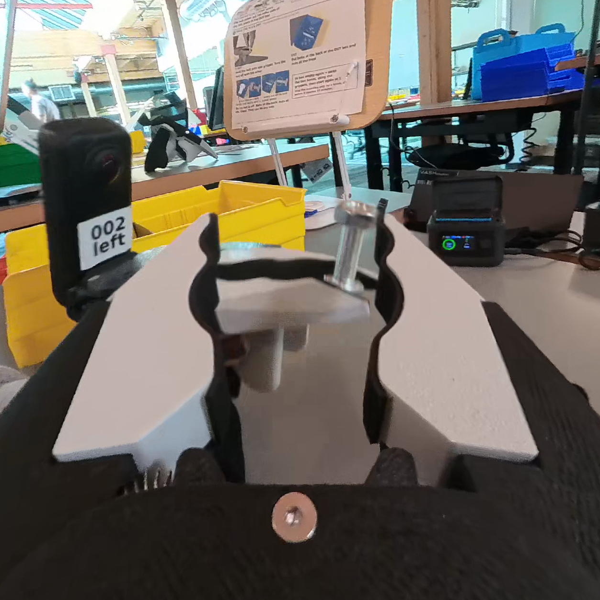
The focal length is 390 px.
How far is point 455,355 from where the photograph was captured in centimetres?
8.0

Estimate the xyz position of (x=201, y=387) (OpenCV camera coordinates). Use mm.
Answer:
(-18, 16, 74)

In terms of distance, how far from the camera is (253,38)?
2.134 feet

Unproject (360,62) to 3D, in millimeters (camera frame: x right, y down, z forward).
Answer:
(95, -373, 560)

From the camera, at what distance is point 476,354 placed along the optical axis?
0.081 meters

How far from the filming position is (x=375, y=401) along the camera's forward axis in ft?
0.255

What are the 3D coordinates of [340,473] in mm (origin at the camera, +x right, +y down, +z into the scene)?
(22, 92, 225)

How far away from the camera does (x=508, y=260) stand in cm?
42.7

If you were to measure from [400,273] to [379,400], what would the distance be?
39 mm

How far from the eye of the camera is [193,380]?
7.6 centimetres

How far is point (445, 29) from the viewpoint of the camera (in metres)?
2.474

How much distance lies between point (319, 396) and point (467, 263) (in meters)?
0.246

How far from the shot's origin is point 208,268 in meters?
0.104

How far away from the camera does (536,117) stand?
131.54 inches
